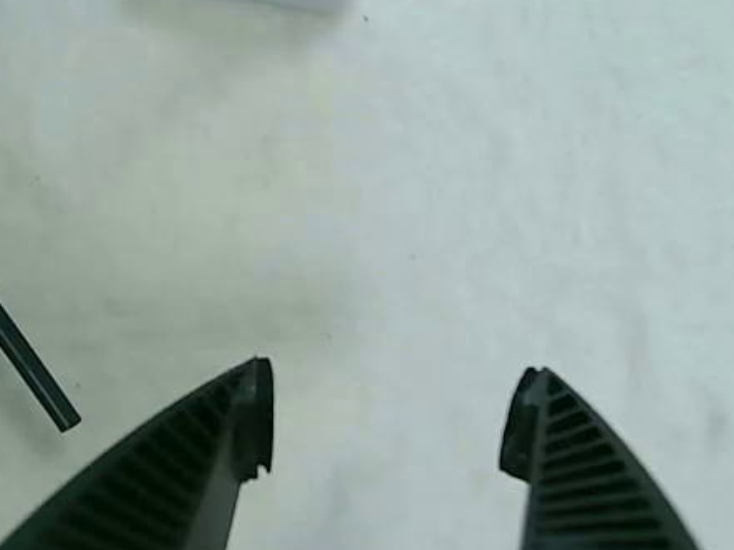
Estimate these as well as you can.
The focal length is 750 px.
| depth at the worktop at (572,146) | 18.1 cm |
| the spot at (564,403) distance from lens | 12.2 cm |
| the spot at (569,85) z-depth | 18.3 cm |
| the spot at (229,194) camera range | 17.5 cm |
